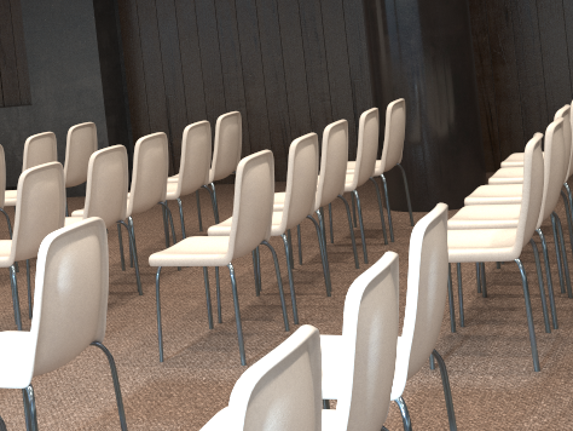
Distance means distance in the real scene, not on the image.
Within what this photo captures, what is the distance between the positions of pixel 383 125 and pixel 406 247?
1.47 metres

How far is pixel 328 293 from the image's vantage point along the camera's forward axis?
5.79 meters

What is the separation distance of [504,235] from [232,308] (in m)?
1.68

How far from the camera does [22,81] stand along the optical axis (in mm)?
11003

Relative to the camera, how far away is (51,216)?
5.35 m

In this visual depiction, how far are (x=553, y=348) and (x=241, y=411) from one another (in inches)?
122

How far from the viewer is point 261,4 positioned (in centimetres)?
990

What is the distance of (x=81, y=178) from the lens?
8.01 meters

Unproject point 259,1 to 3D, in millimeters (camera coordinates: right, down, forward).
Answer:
(-253, -2017, 9903)

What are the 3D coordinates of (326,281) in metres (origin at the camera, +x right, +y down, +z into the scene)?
(0.21, 0.34, 5.78)

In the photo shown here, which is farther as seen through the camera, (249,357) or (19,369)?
(249,357)

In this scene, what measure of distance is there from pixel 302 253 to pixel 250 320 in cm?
149

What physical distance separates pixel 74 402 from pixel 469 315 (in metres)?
1.91

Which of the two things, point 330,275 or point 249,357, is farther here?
point 330,275

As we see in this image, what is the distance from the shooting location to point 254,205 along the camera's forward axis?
15.7 ft

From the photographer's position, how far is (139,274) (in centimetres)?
679

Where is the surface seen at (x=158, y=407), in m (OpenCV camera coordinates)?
(-0.51, 0.75, 4.35)

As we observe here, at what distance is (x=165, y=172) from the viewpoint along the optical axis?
6.62m

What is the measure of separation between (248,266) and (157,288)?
1841 mm

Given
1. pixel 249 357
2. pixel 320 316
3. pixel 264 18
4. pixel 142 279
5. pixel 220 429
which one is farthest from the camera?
pixel 264 18

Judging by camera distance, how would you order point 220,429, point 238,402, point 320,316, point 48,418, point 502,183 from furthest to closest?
point 502,183 → point 320,316 → point 48,418 → point 220,429 → point 238,402

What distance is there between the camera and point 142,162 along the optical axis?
6.29 m

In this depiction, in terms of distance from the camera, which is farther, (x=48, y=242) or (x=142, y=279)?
(x=142, y=279)
